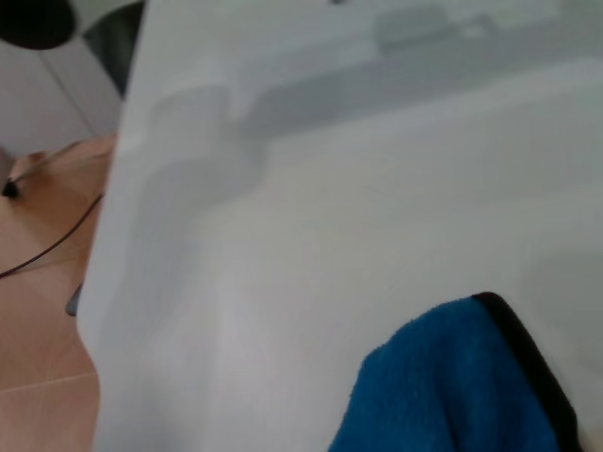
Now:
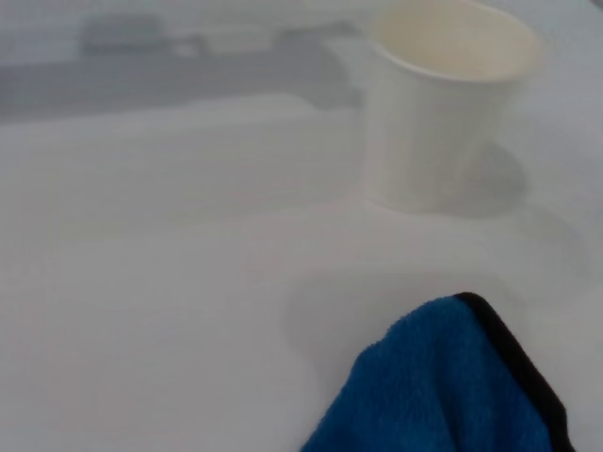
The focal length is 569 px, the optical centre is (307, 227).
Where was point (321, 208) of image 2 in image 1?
out of view
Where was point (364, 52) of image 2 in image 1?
out of view
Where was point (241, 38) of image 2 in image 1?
[524, 11]
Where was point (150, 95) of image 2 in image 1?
[445, 82]
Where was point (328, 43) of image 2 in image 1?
out of view
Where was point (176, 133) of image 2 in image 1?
[477, 114]
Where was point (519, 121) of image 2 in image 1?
out of view
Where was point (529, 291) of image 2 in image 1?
out of view
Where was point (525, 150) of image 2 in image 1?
out of view
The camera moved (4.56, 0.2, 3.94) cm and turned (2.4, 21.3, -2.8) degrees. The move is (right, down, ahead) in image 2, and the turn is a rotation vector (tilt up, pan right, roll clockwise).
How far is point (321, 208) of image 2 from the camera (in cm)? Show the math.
Same point in image 1: out of view, so can't triangulate
Depth ≈ 28.6 cm
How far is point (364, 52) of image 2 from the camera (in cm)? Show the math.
Same point in image 1: out of view, so can't triangulate
Depth ≈ 39.1 cm
